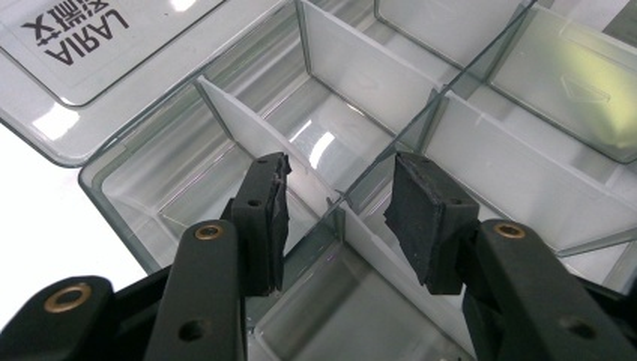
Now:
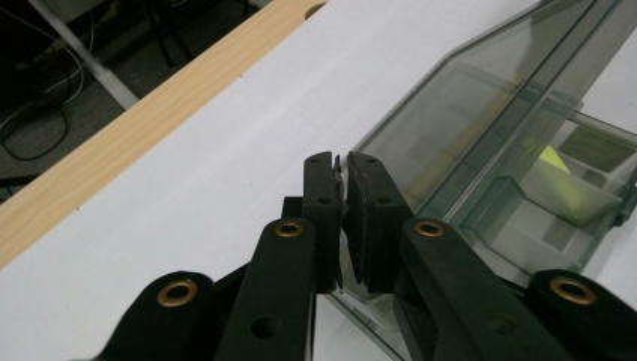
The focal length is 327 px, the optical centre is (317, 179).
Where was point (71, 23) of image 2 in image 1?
out of view
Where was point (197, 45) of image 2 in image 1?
out of view
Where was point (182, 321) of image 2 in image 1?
on the gripper
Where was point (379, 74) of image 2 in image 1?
out of view
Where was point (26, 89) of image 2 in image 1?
out of view
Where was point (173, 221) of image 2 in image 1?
out of view
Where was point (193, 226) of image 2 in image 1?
out of view
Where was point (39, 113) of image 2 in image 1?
out of view
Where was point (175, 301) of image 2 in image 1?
on the gripper
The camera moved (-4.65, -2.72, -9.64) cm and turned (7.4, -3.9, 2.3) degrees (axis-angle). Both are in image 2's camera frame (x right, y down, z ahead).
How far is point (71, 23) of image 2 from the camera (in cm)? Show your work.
In image 1: out of view, so can't triangulate
Depth by eye ≈ 129.3 cm
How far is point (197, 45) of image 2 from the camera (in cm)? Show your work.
In image 1: out of view, so can't triangulate
Depth by eye ≈ 145.6 cm
